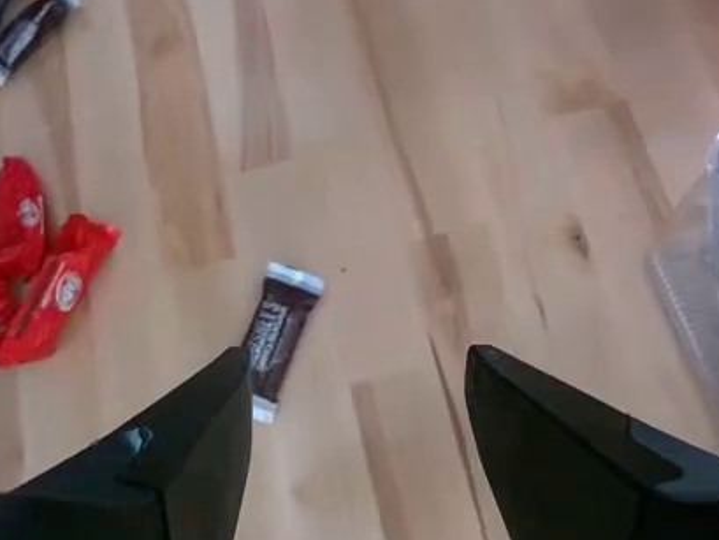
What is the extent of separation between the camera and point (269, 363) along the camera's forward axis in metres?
0.279

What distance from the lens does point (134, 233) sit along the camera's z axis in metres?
0.316

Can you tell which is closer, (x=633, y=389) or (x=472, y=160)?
(x=633, y=389)

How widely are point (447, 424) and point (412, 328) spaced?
4.9cm

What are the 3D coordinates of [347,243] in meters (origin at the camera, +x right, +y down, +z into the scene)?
(-0.007, -0.014, 0.301)

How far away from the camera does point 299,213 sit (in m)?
0.309

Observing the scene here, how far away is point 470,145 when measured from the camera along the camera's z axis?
30.9 centimetres

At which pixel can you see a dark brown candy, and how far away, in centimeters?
[273,340], 28.1 centimeters

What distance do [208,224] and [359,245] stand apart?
85mm

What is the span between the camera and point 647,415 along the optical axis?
0.265 metres

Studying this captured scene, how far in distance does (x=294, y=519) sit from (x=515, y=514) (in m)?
0.202

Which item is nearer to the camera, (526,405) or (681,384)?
(526,405)

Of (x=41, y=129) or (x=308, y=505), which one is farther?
(x=41, y=129)

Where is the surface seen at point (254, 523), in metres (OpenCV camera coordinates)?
(-0.051, 0.121, 0.268)

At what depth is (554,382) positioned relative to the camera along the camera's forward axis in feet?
0.299

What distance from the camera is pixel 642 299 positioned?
279 mm

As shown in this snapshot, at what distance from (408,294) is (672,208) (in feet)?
0.443

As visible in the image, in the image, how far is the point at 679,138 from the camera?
0.299 m
